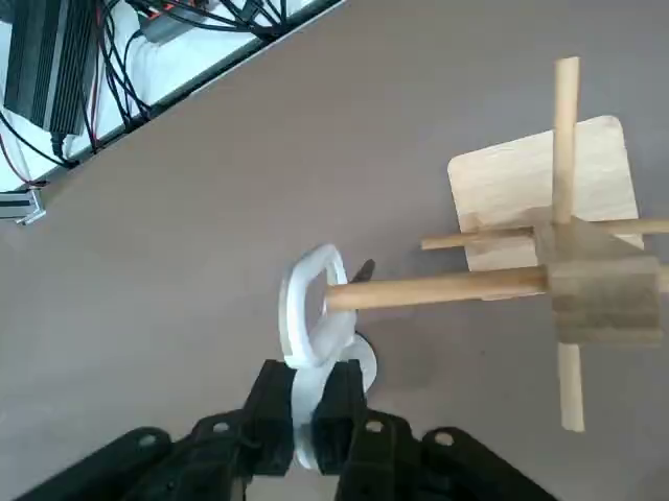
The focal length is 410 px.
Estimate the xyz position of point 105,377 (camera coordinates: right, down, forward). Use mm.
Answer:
(-434, 229, 748)

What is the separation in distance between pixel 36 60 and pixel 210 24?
31.0 cm

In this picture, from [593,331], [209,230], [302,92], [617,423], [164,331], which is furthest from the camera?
[164,331]

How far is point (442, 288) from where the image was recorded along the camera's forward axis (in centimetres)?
14.4

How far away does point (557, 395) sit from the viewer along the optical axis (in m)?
0.433

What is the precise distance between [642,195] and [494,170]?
5.27 inches

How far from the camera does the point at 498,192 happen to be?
1.368 feet

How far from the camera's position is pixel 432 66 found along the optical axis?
437 mm

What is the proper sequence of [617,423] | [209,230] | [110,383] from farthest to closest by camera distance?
1. [110,383]
2. [209,230]
3. [617,423]

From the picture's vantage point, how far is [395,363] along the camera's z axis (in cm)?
50.5

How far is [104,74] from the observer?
0.649 meters

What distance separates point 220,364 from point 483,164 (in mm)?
474

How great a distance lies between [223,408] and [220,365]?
0.072 meters

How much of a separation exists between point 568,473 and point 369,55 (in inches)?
20.40

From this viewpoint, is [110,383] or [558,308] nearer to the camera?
[558,308]

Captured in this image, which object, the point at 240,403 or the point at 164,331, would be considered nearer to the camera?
the point at 240,403

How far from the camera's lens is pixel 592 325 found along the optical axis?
4.51 inches

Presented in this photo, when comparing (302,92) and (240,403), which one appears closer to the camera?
(302,92)

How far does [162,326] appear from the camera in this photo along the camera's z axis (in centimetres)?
66.5

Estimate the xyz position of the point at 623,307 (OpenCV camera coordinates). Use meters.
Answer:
(0.079, 0.015, 0.111)

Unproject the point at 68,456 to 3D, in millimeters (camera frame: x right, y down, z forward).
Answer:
(-560, 421, 834)

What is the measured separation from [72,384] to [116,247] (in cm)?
32.5

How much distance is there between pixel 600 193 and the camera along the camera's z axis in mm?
381
